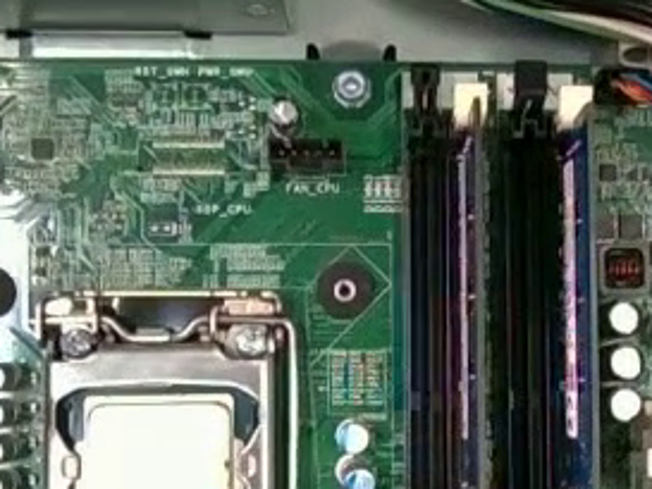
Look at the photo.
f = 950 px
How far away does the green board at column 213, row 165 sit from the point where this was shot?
20.7 centimetres
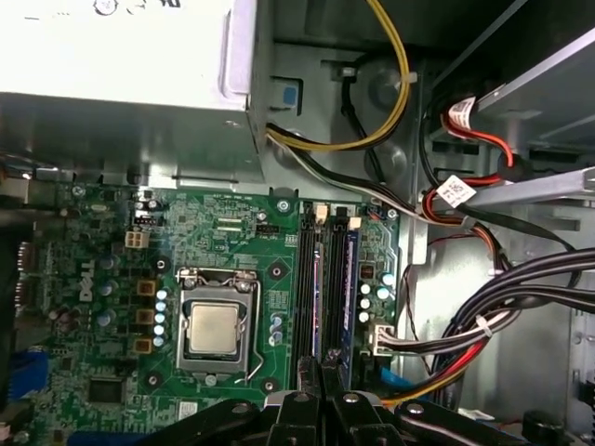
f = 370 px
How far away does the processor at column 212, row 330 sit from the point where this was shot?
23.3 centimetres
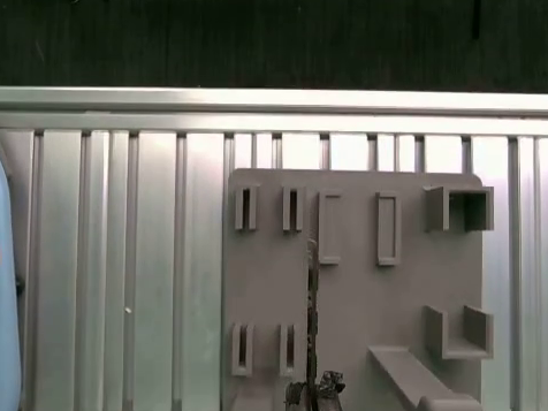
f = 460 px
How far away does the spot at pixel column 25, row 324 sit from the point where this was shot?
36.9 centimetres
